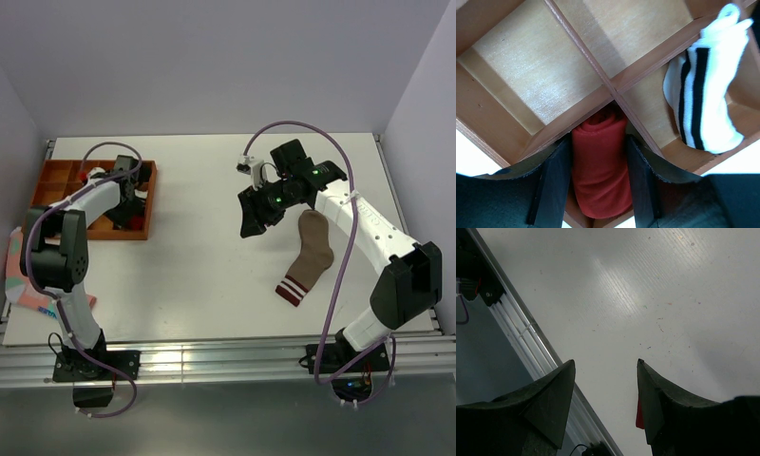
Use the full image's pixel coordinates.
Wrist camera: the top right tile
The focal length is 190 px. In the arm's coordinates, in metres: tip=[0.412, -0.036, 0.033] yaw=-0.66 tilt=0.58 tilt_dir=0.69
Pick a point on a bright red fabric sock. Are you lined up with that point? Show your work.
Bright red fabric sock: pixel (598, 180)
Spot straight below the gripper: (599, 137)
Error right in the picture ~ -0.004 m
Error up in the picture ~ -0.023 m
Picture right, in the arm's axes = (cos(yaw), sin(yaw)) = (cos(-0.66), sin(-0.66)) = (0.790, -0.613)
Picture up, in the arm's axes = (-sin(yaw), cos(yaw)) = (0.613, 0.790)
Move = error right * picture right + error up * picture up = -0.004 * (0.790, -0.613) + (-0.023) * (0.613, 0.790) = (-0.017, -0.016) m
Goal = tip + move = (0.412, -0.036) + (-0.017, -0.016) = (0.395, -0.052) m
Distance to move = sqrt((-0.017)**2 + (-0.016)**2) = 0.023 m
Lined up (within 0.02 m)? 0.023 >= 0.02, so no
